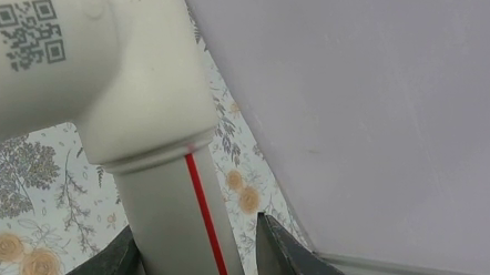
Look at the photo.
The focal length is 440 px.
[request] Give the straight-line distance between the end tee at pixel (x=24, y=29) and the tool tip.
[A] 0.136 meters
[B] 0.091 meters
[reply] [B] 0.091 meters
